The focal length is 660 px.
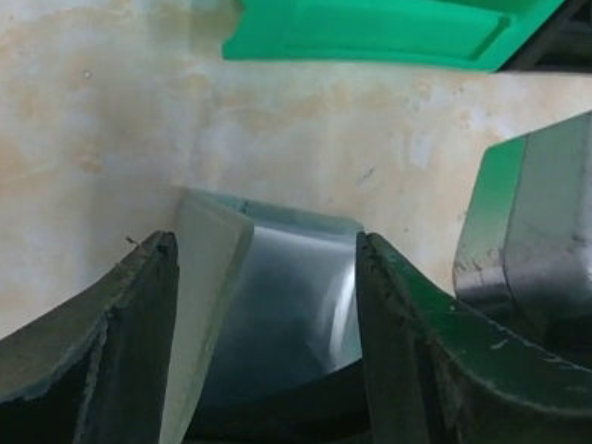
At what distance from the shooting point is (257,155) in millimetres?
241

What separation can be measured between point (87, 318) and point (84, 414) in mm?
23

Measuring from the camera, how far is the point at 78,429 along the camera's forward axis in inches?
2.79

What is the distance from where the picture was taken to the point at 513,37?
0.242 m

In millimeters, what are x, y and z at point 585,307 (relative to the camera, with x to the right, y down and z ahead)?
(39, 11, 91)

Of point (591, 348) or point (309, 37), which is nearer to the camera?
point (591, 348)

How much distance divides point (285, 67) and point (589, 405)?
0.635 ft

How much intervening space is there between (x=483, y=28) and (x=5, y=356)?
20.7cm

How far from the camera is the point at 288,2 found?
0.181 m

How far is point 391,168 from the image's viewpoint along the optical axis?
0.917 ft

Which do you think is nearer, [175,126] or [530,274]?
[530,274]

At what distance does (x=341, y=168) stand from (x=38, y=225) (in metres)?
0.119

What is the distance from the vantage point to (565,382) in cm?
7.4

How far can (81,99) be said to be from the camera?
20.2 centimetres

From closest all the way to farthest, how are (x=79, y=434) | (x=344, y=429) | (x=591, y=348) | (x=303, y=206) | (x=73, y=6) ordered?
(x=79, y=434)
(x=591, y=348)
(x=344, y=429)
(x=73, y=6)
(x=303, y=206)

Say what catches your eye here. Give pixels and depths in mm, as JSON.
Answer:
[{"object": "holder", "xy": [279, 288], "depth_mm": 245}]

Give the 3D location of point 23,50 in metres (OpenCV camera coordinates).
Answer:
(-0.082, -0.051, 0.190)

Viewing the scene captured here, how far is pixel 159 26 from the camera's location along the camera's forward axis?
21.3cm
